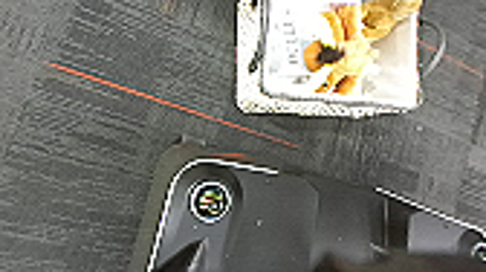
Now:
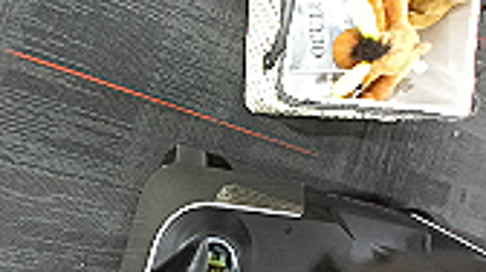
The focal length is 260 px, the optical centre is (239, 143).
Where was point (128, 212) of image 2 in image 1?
[140, 195]
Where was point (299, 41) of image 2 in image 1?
[277, 51]
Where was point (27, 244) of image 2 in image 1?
[57, 222]
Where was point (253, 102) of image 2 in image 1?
[242, 101]
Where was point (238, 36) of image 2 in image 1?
[229, 49]
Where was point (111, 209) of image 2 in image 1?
[126, 192]
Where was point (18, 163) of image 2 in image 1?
[52, 153]
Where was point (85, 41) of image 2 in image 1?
[108, 55]
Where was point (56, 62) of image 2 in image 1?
[83, 71]
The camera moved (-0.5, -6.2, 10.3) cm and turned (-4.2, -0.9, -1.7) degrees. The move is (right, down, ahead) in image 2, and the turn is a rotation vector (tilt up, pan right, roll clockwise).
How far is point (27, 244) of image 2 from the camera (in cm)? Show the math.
In image 1: (57, 222)
Lens distortion: small
Corrected for the turn = (57, 222) rotated by (4.2, 0.9, 1.7) degrees = (64, 196)
Parallax in y = 196 - 244 = -48 px
Pixels from centre = 196 - 143 = 53 px
Depth = (focal length * move down - pixels from centre * move ahead) / parallax = (260 * (-6.2) - 53 * 10.3) / (-48) = (-1612 - 545.9) / (-48) = -2157.9 / (-48) = 45.0 cm
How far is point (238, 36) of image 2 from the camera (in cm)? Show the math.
In image 1: (229, 49)
Lens distortion: small
Corrected for the turn = (229, 49) rotated by (4.2, 0.9, 1.7) degrees = (236, 27)
Parallax in y = 27 - 36 = -9 px, too small to triangulate
Estimated depth ~ 51.9 cm
